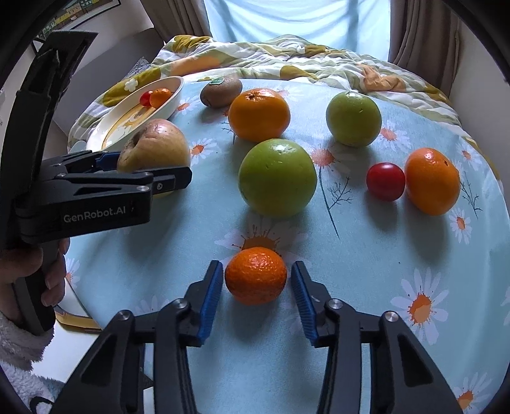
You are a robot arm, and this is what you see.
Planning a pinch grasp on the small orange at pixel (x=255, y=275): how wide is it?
~36 millimeters
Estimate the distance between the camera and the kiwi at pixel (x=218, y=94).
~208 millimeters
